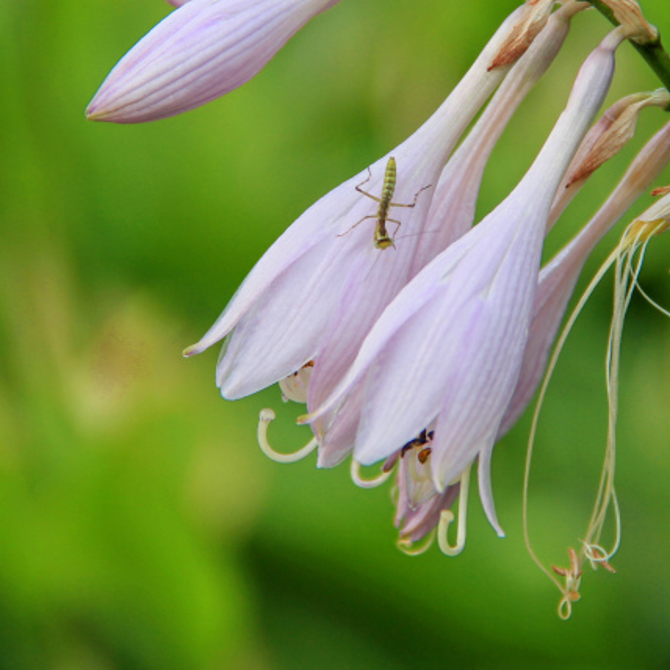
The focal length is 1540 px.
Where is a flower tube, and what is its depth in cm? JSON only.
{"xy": [467, 315], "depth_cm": 14.4}
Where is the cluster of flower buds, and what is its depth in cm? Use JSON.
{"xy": [401, 226], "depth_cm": 15.8}
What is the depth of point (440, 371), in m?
0.142
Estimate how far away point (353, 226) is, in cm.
15.4
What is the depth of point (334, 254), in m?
0.153
